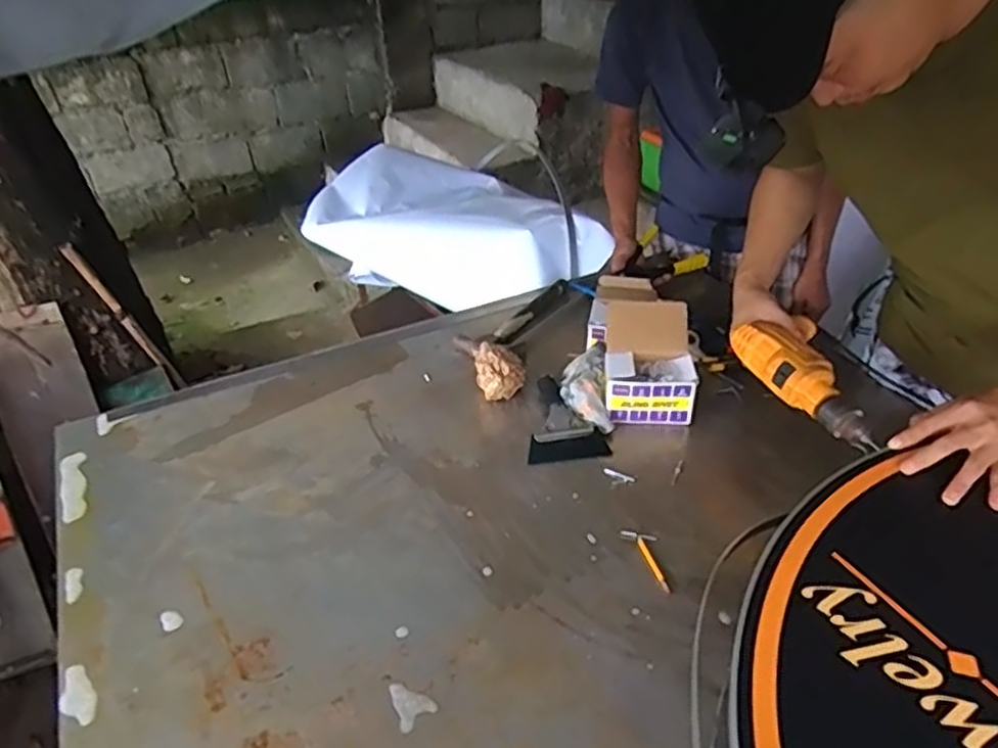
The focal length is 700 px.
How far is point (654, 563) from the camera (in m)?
0.85
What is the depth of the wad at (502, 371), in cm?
113.0
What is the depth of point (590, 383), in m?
1.07
